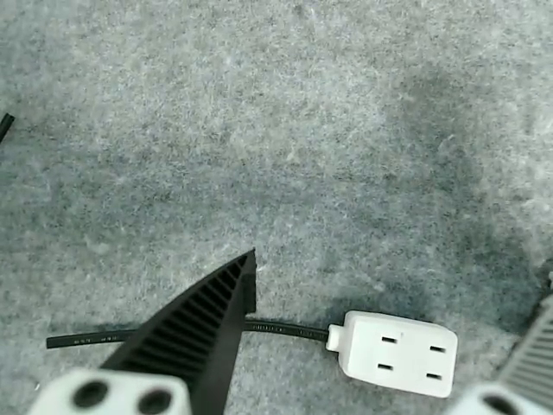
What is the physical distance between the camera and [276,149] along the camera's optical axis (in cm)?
20.0

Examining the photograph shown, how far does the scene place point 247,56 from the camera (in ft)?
0.677

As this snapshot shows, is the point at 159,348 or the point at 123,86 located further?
the point at 123,86

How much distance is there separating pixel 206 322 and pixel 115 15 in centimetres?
18.0

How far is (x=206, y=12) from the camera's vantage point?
20.9 centimetres

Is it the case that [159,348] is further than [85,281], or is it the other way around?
[85,281]

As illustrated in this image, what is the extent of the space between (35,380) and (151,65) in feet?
0.532

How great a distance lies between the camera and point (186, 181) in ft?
0.640

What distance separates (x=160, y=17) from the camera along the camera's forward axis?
8.15 inches

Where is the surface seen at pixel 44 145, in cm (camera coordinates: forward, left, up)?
(19.4, 11.5, 3.1)

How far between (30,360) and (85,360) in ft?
0.084

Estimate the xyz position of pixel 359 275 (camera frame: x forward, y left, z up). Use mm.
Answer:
(193, -41, -33)

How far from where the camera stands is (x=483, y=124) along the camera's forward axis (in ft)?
0.681

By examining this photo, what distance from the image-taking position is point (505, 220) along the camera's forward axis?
0.658ft

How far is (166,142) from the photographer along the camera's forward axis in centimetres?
19.8

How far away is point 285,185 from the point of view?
0.197m

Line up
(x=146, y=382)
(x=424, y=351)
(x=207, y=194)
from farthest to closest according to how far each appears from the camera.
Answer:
(x=207, y=194) → (x=424, y=351) → (x=146, y=382)

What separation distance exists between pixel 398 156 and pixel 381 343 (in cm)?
9.3

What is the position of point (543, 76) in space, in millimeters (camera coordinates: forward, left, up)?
(213, -146, 72)

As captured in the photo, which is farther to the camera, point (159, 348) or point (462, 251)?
point (462, 251)

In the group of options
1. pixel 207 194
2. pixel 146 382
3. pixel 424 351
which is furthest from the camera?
pixel 207 194

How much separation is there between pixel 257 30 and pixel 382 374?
0.591 feet

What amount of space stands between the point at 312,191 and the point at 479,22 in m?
0.134
